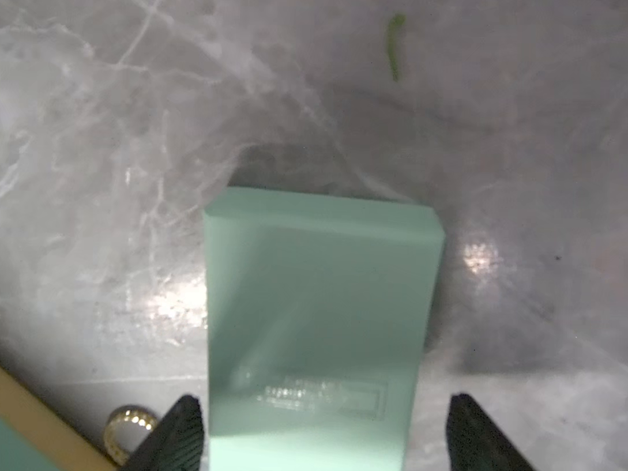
Let me know the depth of the mint-green lid at <317, 338>. Answer in centimetres. -> Around 8.9 centimeters.
Give the 3D distance separating the mint-green lid at <317, 338> and the spot at <74, 262>. Answer in centimetres. -> About 7.1 centimeters apart.
is the spot at <452, 429> more distant from the lens than the spot at <433, 464>
(yes/no) -> no
